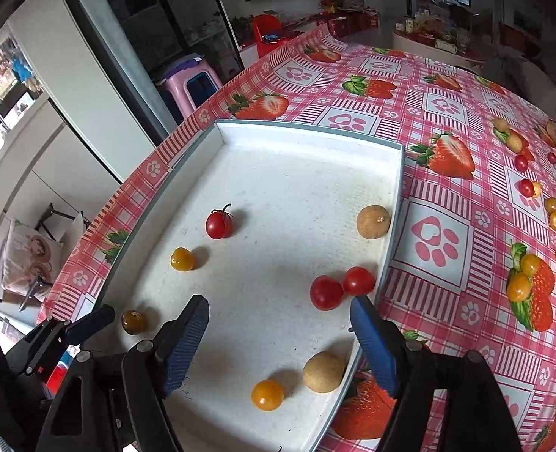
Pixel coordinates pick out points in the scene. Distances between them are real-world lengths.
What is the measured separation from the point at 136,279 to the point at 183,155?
0.14 metres

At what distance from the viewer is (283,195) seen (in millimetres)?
211

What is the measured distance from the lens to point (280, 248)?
0.18 metres

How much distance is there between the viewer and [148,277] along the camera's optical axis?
0.20 meters

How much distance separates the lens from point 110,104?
2.609ft

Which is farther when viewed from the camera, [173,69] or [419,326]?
[173,69]

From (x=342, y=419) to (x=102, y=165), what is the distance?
137.7cm

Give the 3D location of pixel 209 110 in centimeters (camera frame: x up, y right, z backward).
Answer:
(15.1, -8.8, -27.0)

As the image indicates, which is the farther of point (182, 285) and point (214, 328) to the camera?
point (182, 285)

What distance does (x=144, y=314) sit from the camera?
0.581 feet

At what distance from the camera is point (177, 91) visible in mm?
1061

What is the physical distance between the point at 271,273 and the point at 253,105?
0.25 m

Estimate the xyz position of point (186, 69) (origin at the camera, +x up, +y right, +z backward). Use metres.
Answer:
(0.875, -0.504, -1.010)

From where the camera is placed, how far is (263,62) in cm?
30.8

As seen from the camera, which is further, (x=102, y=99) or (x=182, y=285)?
(x=102, y=99)

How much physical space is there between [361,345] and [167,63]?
5.687 ft

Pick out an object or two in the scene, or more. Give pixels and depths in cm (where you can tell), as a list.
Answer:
- white tray (393,192)
- table (448,104): 25.2 cm

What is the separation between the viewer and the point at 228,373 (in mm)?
141
